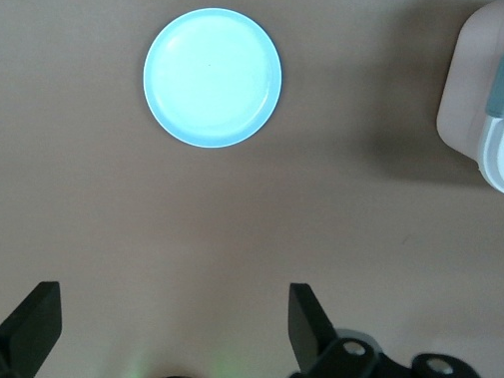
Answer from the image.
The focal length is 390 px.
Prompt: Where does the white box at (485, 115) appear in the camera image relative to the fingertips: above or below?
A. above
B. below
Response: A

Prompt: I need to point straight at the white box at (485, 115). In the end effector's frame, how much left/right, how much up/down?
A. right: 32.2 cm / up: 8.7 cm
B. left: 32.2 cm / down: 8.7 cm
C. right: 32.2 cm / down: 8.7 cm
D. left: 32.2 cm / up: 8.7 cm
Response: A

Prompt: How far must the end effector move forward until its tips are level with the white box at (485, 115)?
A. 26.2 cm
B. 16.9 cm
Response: A

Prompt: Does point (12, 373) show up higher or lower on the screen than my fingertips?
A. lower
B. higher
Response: A

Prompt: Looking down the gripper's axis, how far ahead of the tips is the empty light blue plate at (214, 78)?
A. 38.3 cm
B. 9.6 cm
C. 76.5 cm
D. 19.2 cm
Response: A

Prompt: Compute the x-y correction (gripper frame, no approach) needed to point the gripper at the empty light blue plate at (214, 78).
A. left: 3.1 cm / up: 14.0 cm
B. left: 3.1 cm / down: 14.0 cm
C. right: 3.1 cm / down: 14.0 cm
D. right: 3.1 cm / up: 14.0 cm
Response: D

